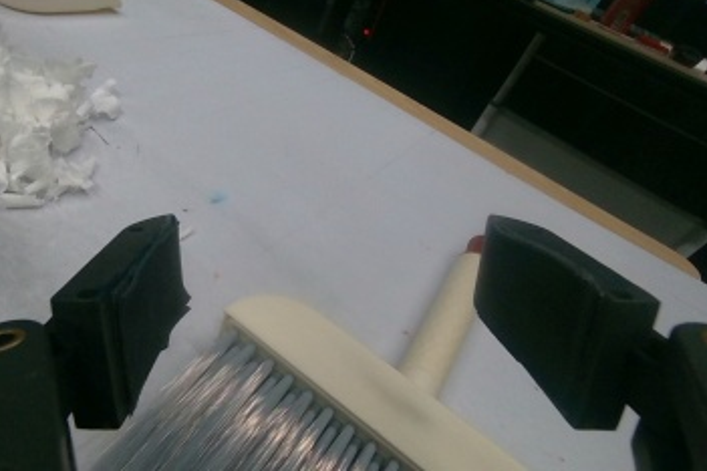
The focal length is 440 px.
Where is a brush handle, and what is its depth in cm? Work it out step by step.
Position in the image: (434, 349)
Endpoints: (430, 310), (466, 329)
Size in the image = sqrt((466 - 430)^2 + (329 - 310)^2) = 41 px
Actual size: about 2.1 cm
Distance from the camera = focal length * actual size / size in the image = 440 * 2.1 / 41 = 22.5 cm
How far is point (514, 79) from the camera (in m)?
1.477
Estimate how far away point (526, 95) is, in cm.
147.6
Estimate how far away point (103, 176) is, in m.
0.246
